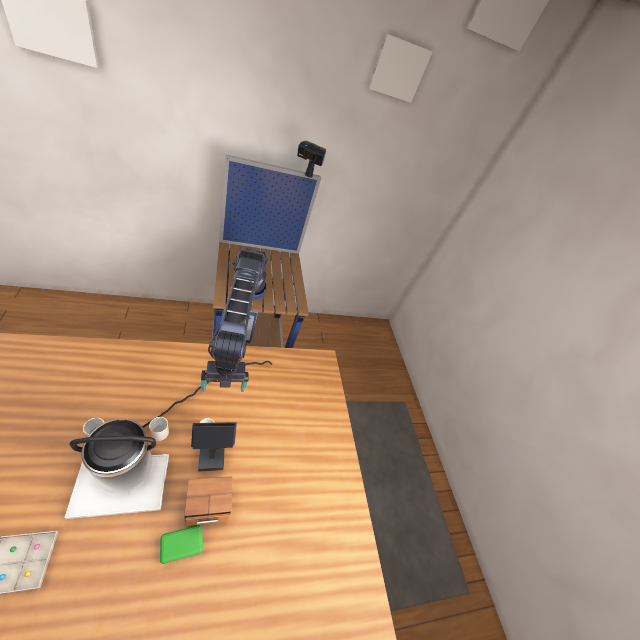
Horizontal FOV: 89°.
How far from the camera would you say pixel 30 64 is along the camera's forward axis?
153.7cm

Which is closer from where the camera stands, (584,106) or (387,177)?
(584,106)

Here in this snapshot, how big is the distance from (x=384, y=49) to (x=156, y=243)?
188.5cm

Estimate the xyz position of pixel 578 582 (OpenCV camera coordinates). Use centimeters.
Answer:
(124.8, 126.7, 154.9)

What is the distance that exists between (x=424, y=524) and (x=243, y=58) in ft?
9.721

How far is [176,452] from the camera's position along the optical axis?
1.354m

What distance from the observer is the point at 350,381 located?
277.2 cm

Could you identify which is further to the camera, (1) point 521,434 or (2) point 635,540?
(1) point 521,434

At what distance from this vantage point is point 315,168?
2.111 m

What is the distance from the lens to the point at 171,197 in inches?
83.43

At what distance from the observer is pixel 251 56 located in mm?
1632

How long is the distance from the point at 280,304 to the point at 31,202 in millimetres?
1699

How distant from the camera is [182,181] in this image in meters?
2.051

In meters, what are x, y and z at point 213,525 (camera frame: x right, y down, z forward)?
(-0.407, 0.785, 1.225)

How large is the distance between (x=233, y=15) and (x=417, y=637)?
332.5 centimetres

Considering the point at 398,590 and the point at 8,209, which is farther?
the point at 8,209

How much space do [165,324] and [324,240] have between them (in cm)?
146.2

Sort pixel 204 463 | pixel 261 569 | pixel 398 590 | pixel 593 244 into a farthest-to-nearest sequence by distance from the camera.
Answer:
1. pixel 398 590
2. pixel 593 244
3. pixel 204 463
4. pixel 261 569

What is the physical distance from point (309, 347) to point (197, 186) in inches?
60.79

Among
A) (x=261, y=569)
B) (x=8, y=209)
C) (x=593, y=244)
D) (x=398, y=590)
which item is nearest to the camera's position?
(x=261, y=569)

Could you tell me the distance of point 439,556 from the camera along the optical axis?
2052 mm

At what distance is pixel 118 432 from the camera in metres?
1.088

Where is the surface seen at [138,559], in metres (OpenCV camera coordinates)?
(-0.624, 0.823, 1.103)
